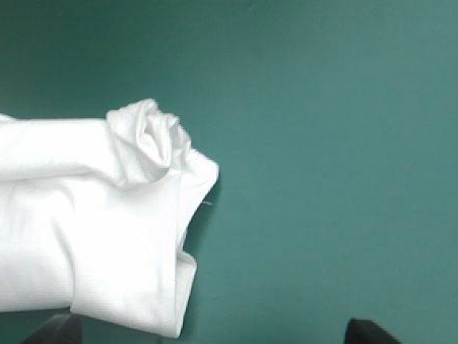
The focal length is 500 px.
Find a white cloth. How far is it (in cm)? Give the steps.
Pixel: (10, 214)
Endpoints: (30, 308), (53, 120)
Apparent size = √((53 − 30)² + (308 − 120)²) = 189 px
Physical size ≈ 11.8 cm
Depth = focal length × physical size ÷ apparent size = 500 × 11.8 ÷ 189 = 31.2 cm
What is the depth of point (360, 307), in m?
0.30
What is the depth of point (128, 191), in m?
0.31
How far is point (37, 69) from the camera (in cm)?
36.7
